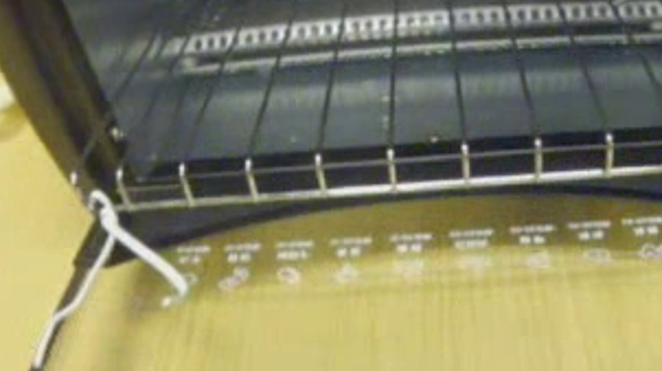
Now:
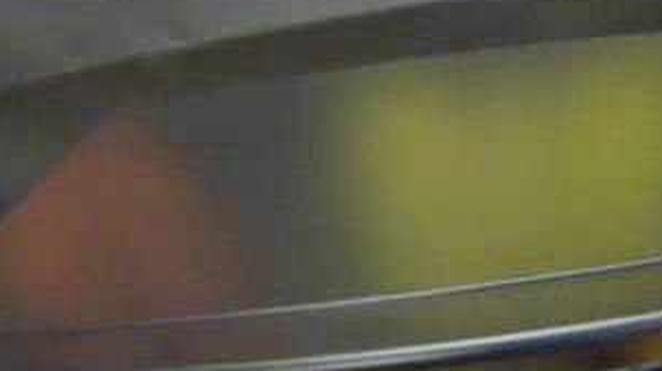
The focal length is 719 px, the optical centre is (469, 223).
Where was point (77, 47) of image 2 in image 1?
out of view
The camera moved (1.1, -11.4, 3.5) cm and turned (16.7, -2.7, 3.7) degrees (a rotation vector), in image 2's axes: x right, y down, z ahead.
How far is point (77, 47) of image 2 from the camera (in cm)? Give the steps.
Match in image 1: out of view, so can't triangulate
Depth by eye ~ 54.4 cm
